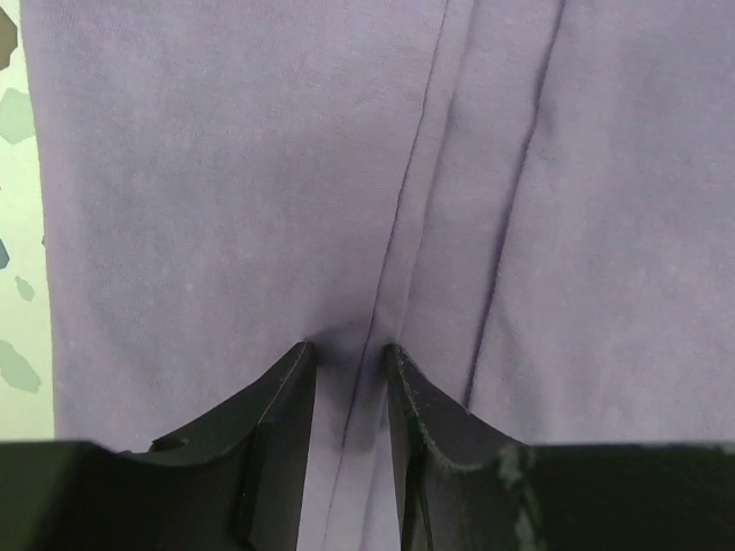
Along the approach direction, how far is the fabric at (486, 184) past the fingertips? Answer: About 35 mm.
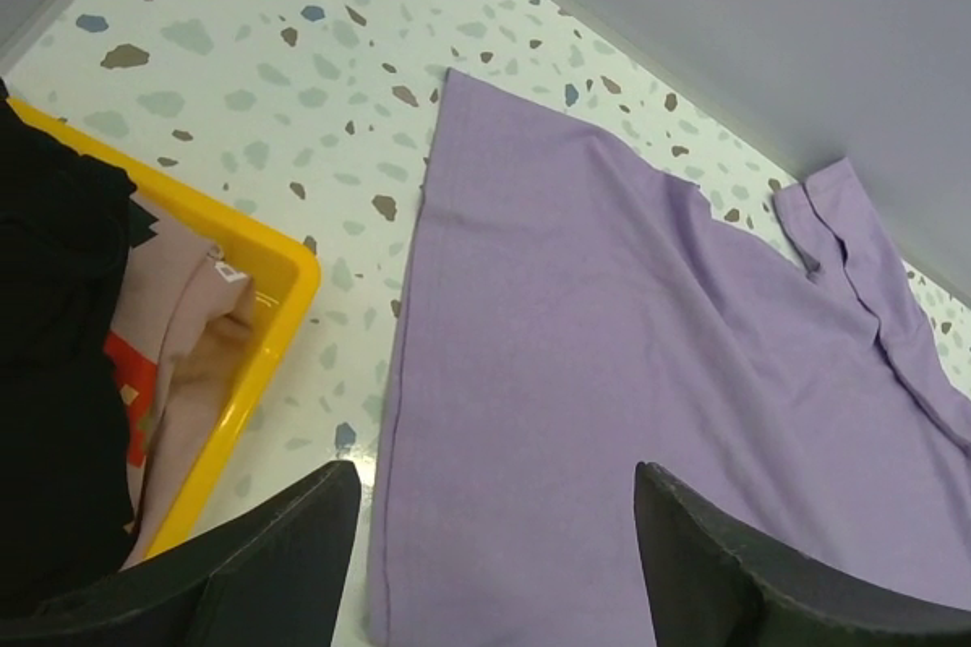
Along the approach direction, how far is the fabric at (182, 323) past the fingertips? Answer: About 128 mm.
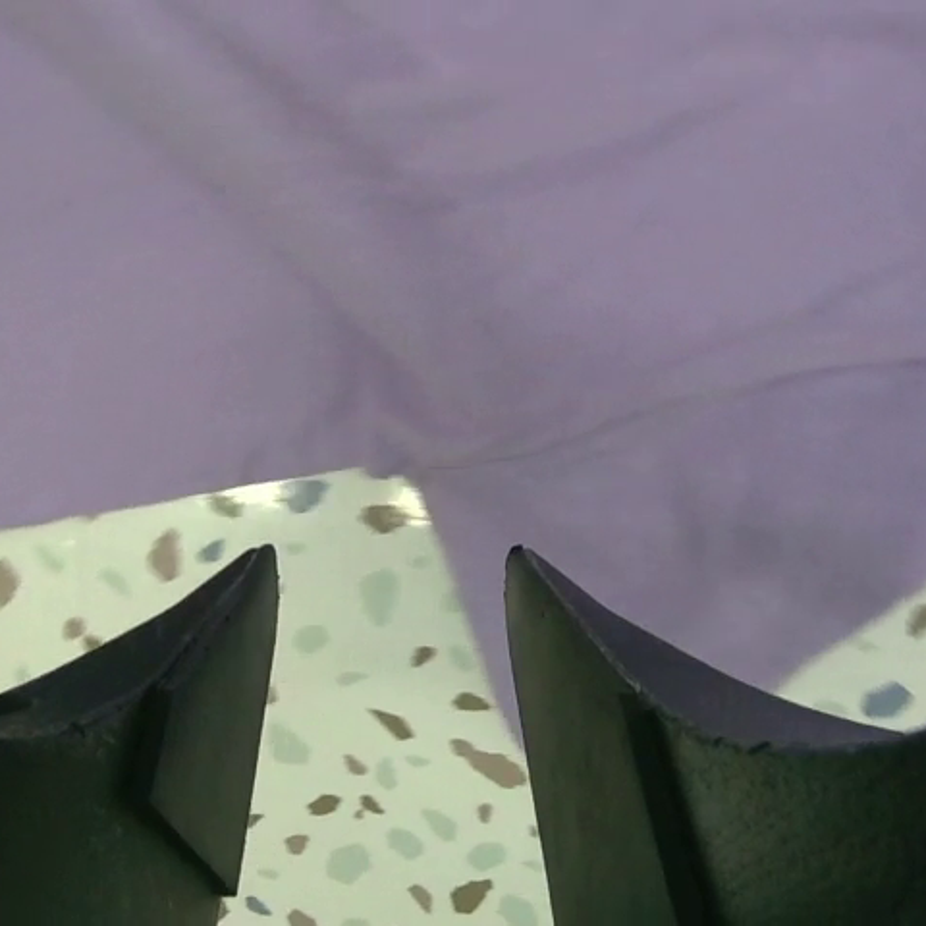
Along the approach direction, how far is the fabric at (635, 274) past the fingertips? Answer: About 119 mm.
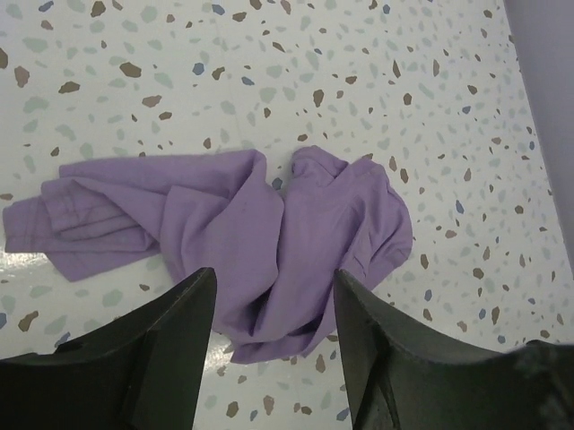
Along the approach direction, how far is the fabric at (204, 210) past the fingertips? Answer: About 144 mm.
